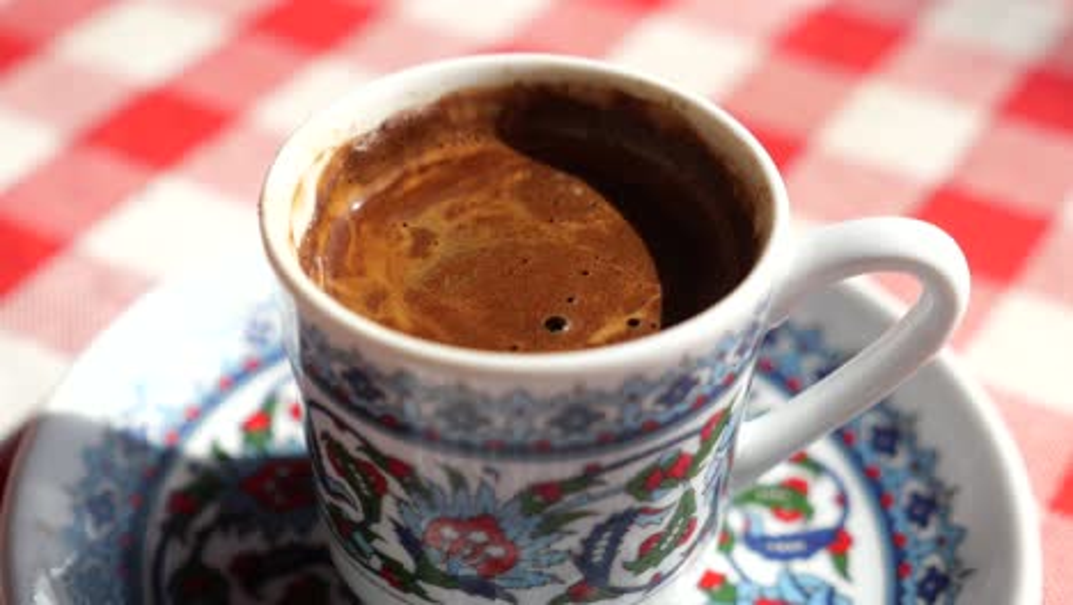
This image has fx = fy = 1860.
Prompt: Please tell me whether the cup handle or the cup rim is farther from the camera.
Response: The cup handle

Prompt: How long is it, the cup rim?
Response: Around 5.9 centimeters

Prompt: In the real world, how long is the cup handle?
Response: Around 4.1 centimeters

